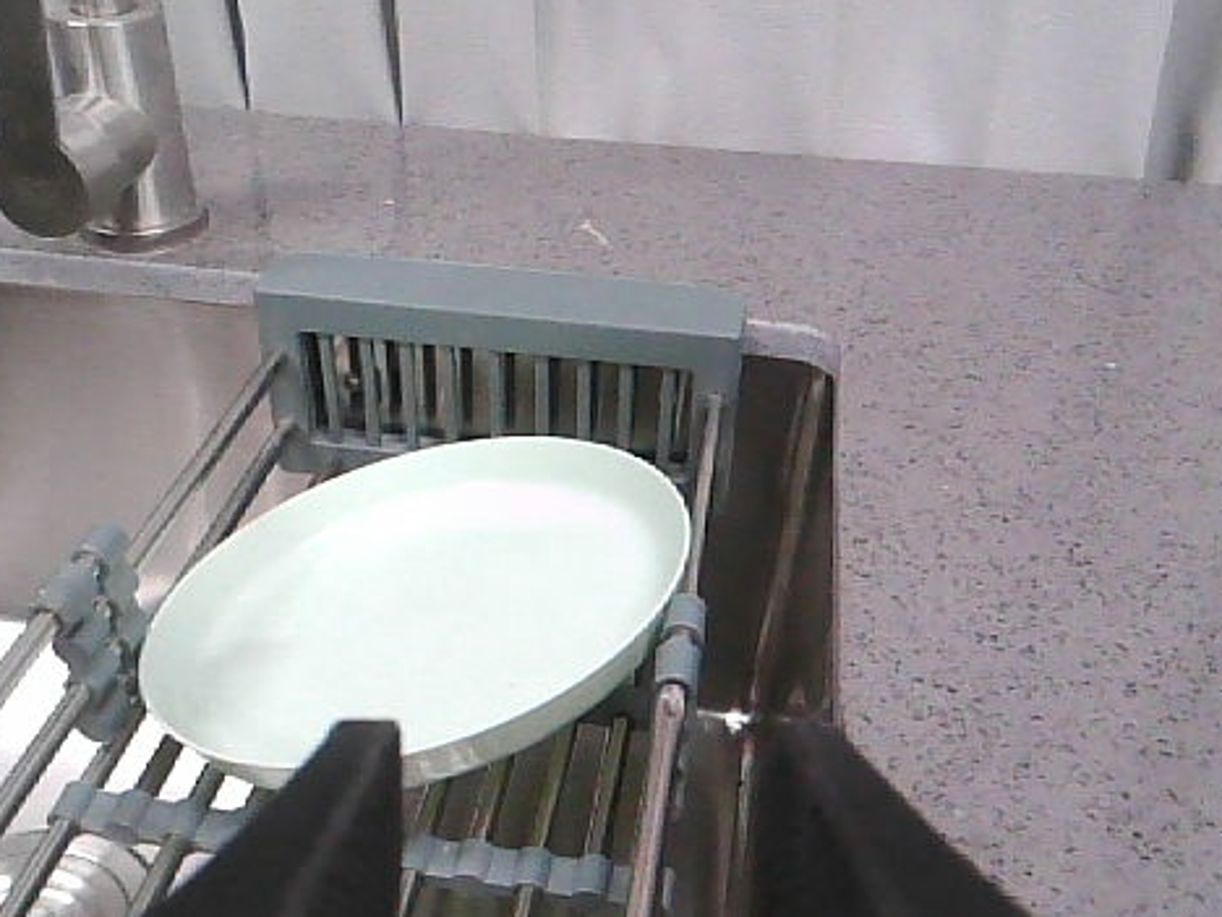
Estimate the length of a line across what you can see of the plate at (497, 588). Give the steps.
True size ~ 17.5 cm
Edge pixels: (153, 714), (688, 519)
Apparent size = sqrt((688 - 153)**2 + (714 - 519)**2) = 569 px
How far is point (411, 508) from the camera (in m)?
0.496
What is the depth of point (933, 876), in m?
0.090
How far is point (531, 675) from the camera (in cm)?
39.9
